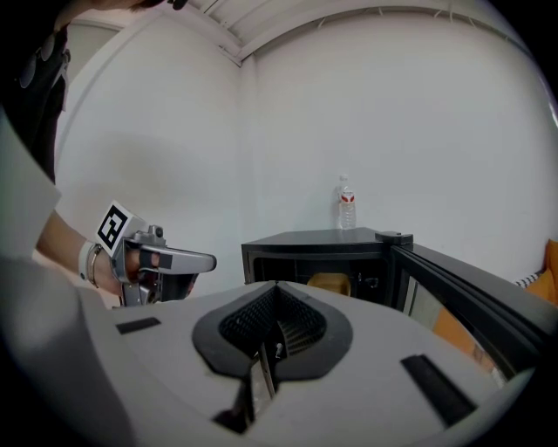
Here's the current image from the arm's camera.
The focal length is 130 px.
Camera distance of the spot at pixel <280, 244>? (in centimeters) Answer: About 30.8 cm
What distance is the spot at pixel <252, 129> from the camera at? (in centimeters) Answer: About 77.0 cm
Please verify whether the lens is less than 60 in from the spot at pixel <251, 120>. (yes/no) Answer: Yes
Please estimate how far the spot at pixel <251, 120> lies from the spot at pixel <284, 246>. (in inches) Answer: About 35.4 in
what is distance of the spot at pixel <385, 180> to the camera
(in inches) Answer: About 18.2 in
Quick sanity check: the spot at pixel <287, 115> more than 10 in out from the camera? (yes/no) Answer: Yes
